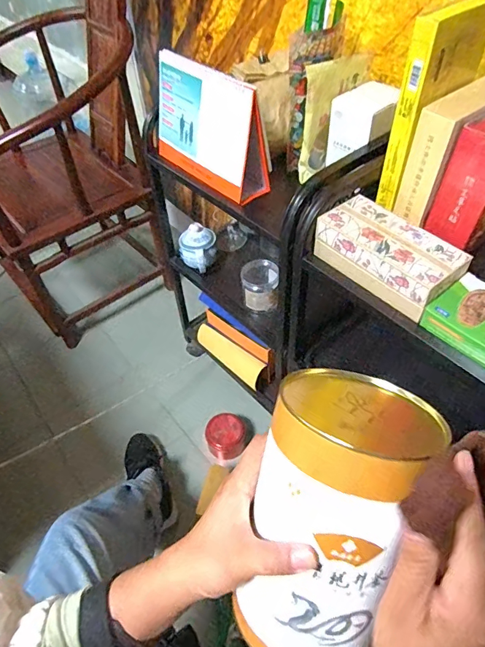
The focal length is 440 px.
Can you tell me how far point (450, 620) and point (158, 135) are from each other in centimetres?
88.5

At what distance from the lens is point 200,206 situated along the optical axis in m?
1.60

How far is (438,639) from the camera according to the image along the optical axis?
0.23m

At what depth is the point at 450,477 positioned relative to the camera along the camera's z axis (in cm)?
24.2

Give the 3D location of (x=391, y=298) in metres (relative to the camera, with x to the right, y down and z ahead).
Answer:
(0.209, -0.035, 0.609)

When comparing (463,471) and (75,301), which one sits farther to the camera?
(75,301)

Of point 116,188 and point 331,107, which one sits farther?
point 116,188

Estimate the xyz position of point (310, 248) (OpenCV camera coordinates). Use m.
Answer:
(0.107, -0.117, 0.681)

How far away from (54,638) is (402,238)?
0.57 metres

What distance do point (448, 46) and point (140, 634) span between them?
2.273 feet

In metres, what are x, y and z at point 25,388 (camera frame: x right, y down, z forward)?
(-0.665, 0.199, 1.338)

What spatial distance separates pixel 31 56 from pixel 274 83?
1617mm

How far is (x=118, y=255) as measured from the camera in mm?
1673

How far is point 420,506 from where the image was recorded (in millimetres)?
244

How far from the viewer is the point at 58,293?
1632 mm

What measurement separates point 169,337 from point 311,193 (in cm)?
93.4

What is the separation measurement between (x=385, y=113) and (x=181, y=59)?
0.35 metres

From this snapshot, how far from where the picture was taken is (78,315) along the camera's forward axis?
1442 mm

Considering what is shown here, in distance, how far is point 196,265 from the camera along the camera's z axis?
104.3cm

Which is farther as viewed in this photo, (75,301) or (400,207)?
(75,301)

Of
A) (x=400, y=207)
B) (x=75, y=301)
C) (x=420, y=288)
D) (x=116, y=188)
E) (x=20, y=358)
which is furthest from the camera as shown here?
(x=75, y=301)

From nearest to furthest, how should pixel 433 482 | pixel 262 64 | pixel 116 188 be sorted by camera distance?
pixel 433 482 → pixel 262 64 → pixel 116 188

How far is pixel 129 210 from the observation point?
130.3cm
